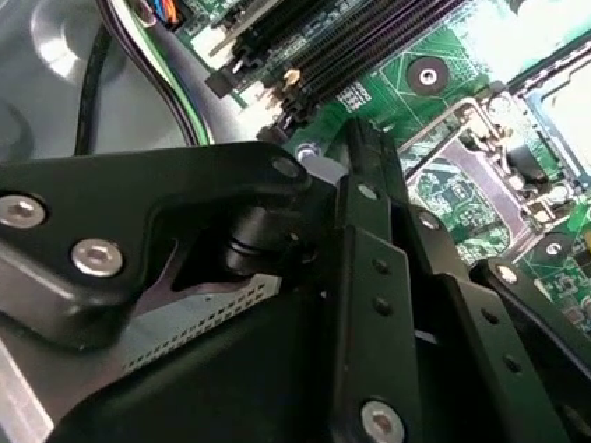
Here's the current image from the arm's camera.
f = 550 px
### For the spot at pixel (x=67, y=139) and the spot at pixel (x=327, y=320), which is farther from the camera?
[a] the spot at pixel (x=327, y=320)
[b] the spot at pixel (x=67, y=139)
b

### What is the depth value of the spot at pixel (x=465, y=329)?
[a] 9 cm
[b] 2 cm
[c] 5 cm
a

### Which lies at a shorter distance from the camera: the spot at pixel (x=403, y=214) or the spot at pixel (x=106, y=81)?
[a] the spot at pixel (x=403, y=214)
[b] the spot at pixel (x=106, y=81)
a

### farther from camera: the spot at pixel (x=229, y=189) or the spot at pixel (x=76, y=18)?
[a] the spot at pixel (x=76, y=18)
[b] the spot at pixel (x=229, y=189)
a

